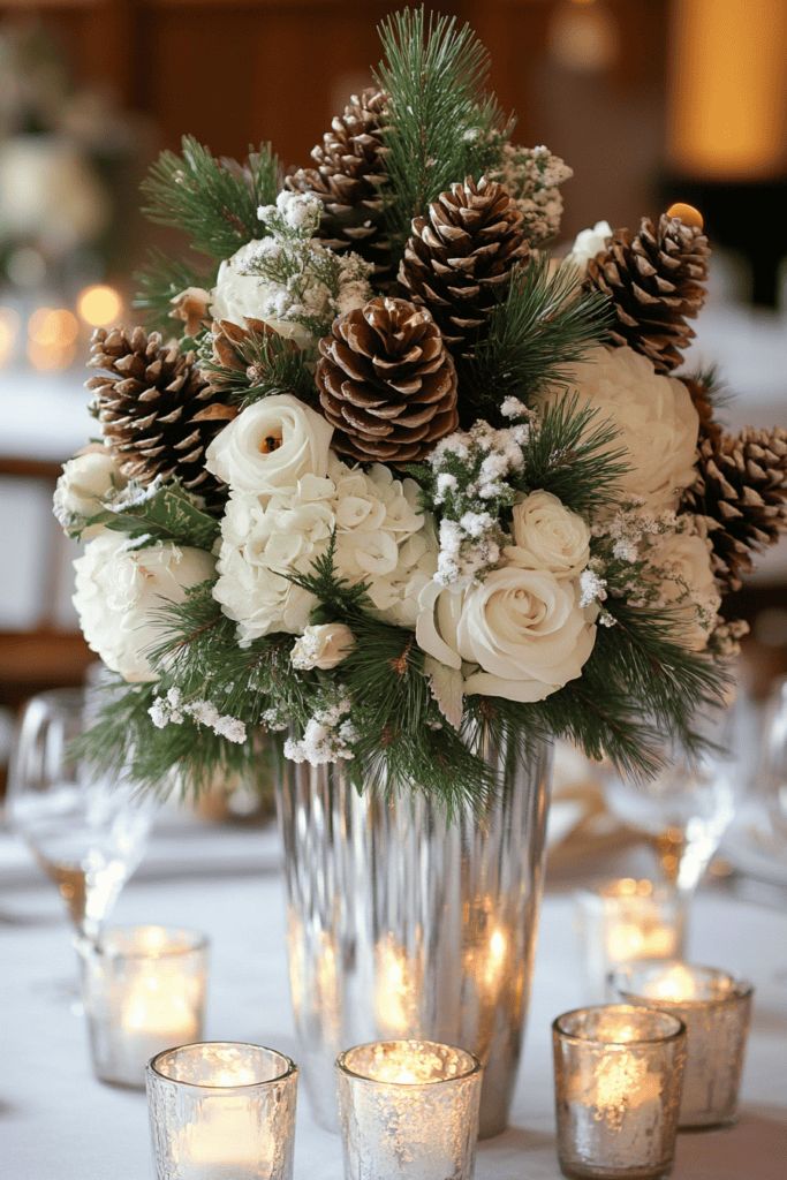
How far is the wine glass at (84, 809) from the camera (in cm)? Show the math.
Endpoints: (25, 706), (129, 879)
Actual span ≈ 12.6 cm
Span in the image = √((129 − 25)² + (879 − 706)²) = 202 px
Focal length ≈ 2780 px
Distance = focal length × actual span ÷ span in the image = 2780 × 12.6 ÷ 202 = 173.4 cm
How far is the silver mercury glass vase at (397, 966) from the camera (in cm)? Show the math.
Endpoints: (499, 762), (499, 1134)
Actual span ≈ 20.1 cm
Span in the image = 1134 − 762 = 372 px
Distance = focal length × actual span ÷ span in the image = 2780 × 20.1 ÷ 372 = 150.2 cm
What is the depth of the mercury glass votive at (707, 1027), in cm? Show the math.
Endpoints: (681, 961), (681, 1128)
Actual span ≈ 9.1 cm
Span in the image = 1128 − 961 = 167 px
Distance = focal length × actual span ÷ span in the image = 2780 × 9.1 ÷ 167 = 151.5 cm
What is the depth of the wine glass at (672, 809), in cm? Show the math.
Endpoints: (604, 795), (741, 716)
Actual span ≈ 10.3 cm
Span in the image = √((741 − 604)² + (795 − 716)²) = 158 px
Distance = focal length × actual span ÷ span in the image = 2780 × 10.3 ÷ 158 = 181.2 cm
